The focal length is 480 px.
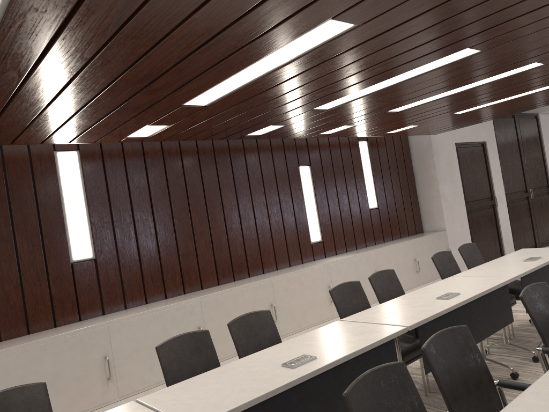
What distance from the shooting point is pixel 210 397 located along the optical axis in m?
2.24

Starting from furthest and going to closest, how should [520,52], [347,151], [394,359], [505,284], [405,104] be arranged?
1. [347,151]
2. [405,104]
3. [505,284]
4. [520,52]
5. [394,359]

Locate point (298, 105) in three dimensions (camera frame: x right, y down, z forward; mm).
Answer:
(205, -847, 3996)

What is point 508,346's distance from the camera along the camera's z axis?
454 cm

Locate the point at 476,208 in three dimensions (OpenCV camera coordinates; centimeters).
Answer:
(366, 5, 860)

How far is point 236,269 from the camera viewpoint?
18.3 ft

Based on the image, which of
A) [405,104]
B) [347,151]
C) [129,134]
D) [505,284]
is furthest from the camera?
[347,151]

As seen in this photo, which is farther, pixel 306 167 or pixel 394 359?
pixel 306 167

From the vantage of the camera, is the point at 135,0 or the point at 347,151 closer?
the point at 135,0

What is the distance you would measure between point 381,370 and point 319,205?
15.7 feet

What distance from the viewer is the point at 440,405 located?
3.53 m

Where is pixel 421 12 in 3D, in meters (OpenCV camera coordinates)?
(0.73, -0.96, 2.36)

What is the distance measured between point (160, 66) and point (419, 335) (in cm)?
223

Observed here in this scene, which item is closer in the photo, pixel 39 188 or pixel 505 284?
pixel 505 284

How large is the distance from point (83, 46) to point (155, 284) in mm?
3203

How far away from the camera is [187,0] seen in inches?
72.9

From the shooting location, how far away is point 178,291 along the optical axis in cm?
508

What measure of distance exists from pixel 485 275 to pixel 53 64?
144 inches

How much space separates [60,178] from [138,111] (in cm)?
156

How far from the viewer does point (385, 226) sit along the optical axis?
7.44 m

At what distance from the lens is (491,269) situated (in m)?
4.34

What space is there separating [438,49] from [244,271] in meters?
3.47

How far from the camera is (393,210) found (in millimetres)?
7626
